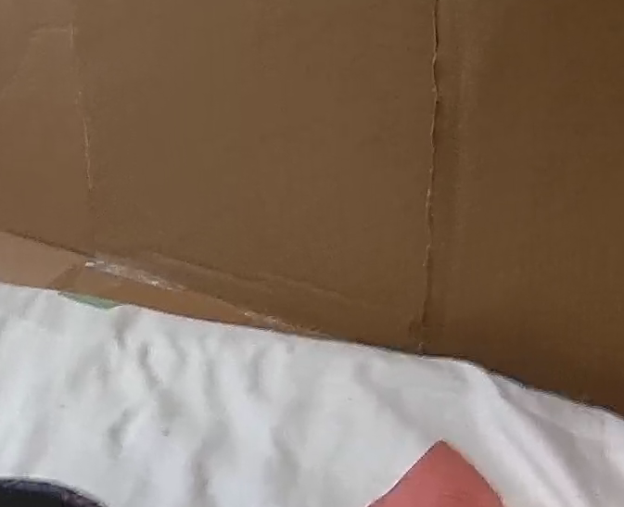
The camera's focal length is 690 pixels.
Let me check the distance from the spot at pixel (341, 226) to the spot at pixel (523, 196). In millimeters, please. 88 mm
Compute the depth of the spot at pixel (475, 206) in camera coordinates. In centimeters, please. 27.1 cm
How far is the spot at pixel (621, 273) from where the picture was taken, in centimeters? 25.2 cm
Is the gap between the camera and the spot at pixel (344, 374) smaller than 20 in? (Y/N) Y
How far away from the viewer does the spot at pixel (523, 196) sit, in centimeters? 25.8 cm
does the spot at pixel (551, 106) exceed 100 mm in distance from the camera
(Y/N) Y
